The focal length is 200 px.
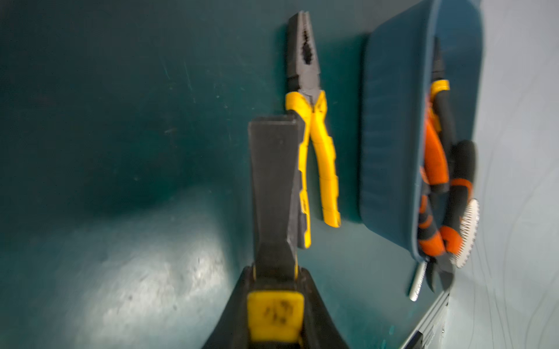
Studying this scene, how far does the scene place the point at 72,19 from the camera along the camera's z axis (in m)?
0.09

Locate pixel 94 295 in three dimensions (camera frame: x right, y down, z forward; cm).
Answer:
(-9.7, 6.3, 10.4)

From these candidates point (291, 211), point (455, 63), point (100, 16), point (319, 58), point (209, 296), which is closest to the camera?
point (291, 211)

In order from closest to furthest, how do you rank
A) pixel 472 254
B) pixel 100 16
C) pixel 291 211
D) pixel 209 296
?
pixel 291 211, pixel 100 16, pixel 209 296, pixel 472 254

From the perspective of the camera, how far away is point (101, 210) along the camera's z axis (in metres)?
0.10

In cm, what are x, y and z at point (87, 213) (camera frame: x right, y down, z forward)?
(-9.5, 2.1, 9.8)

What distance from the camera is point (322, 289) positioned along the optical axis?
0.22m

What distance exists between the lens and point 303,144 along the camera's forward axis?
0.15m

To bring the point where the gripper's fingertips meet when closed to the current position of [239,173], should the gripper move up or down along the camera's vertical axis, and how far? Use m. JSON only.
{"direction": "up", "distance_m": 0.047}

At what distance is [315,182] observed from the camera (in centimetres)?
18.8

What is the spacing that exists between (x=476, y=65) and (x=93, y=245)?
1.268 ft

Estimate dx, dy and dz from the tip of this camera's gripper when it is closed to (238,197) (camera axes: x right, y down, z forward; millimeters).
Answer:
(-28, -31, 48)

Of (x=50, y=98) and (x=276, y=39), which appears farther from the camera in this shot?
(x=276, y=39)

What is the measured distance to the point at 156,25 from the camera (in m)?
0.10

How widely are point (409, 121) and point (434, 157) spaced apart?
65 mm

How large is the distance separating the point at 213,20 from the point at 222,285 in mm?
168

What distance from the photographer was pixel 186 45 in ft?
0.37

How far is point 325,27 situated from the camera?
6.72 inches

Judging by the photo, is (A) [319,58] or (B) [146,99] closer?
(B) [146,99]

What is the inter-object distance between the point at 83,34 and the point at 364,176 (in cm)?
23.0

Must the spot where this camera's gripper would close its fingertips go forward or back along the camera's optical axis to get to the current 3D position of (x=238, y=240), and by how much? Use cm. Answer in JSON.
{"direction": "forward", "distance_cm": 5.3}

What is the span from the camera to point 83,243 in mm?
99

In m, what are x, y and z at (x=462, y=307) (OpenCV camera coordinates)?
(0.512, 0.356, 0.535)

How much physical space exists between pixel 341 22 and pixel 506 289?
682 millimetres

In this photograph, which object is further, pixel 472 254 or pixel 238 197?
pixel 472 254

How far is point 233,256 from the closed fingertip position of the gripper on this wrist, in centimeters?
6.3

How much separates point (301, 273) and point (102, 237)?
0.10 metres
